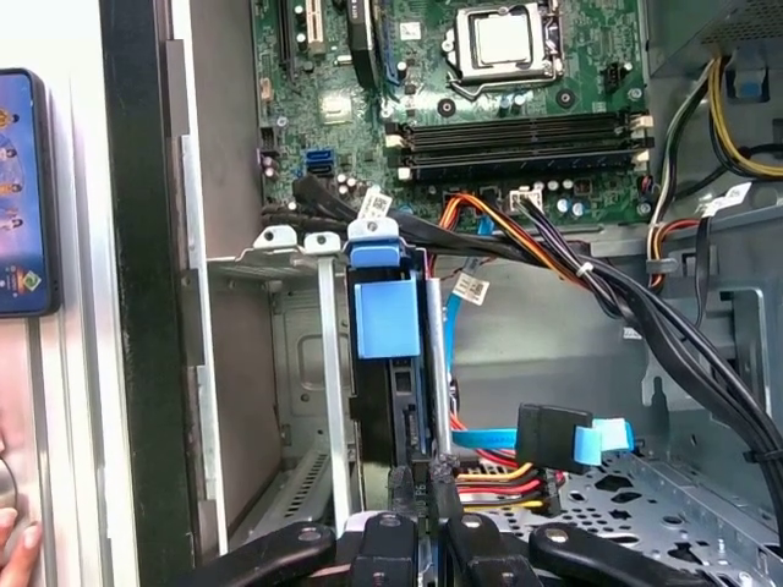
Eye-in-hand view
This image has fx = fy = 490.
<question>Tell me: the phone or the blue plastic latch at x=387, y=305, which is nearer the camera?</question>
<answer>the blue plastic latch</answer>
